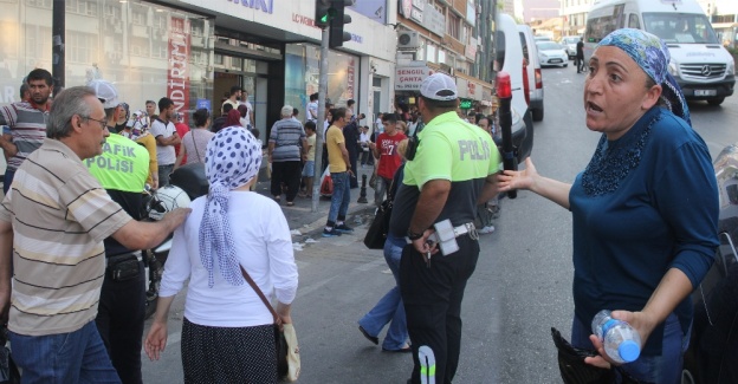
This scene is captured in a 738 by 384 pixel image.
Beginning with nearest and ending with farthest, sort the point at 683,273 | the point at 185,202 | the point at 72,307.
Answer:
the point at 683,273, the point at 72,307, the point at 185,202

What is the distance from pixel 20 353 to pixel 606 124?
248cm

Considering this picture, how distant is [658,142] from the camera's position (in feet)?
7.17

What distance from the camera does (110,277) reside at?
3.53m

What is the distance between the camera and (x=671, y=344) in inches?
90.6

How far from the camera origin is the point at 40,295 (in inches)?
109

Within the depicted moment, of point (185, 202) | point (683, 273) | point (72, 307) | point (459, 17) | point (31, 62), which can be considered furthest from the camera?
point (459, 17)

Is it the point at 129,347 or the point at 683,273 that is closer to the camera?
the point at 683,273

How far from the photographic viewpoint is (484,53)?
57.8m

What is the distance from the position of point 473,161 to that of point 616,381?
6.13 ft

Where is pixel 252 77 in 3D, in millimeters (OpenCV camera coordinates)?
(-3176, -3128, 18406)

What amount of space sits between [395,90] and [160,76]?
14.0 metres

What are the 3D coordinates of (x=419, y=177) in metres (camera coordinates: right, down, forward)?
(0.28, -0.08, 3.80)

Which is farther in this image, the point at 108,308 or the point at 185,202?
the point at 185,202

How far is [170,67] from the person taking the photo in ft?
43.9

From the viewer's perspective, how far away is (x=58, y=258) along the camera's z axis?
278 cm

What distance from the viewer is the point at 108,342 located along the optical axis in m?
3.63

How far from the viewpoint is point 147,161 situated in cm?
397

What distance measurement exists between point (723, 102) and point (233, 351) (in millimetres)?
18644

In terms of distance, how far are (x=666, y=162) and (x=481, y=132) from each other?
1.96m

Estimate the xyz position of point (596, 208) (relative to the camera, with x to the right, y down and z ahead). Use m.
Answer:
(0.78, 0.06, 2.31)

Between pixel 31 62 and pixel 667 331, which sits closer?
pixel 667 331

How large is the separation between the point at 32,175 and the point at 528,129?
1168cm
